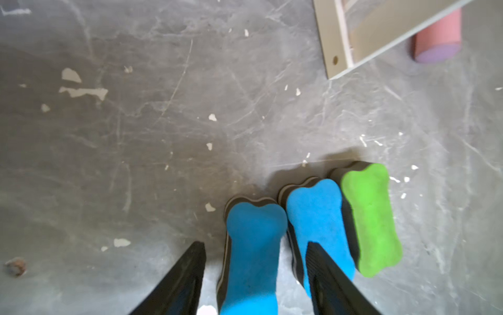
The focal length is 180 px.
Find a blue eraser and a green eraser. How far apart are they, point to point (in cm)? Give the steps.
Blue eraser: at (255, 218), depth: about 10.4 cm
Green eraser: at (370, 215), depth: about 11.9 cm
Offset in the image plane: about 7.8 cm
Depth offset = 11.9 - 10.4 = 1.5 cm
Total distance = sqrt(offset in the image plane^2 + depth offset^2) = sqrt(7.8^2 + 1.5^2) = 7.9 cm
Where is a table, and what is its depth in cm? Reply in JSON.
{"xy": [136, 122], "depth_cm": 10.8}
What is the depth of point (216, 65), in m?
0.118
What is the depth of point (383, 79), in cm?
14.7
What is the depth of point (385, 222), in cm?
12.2
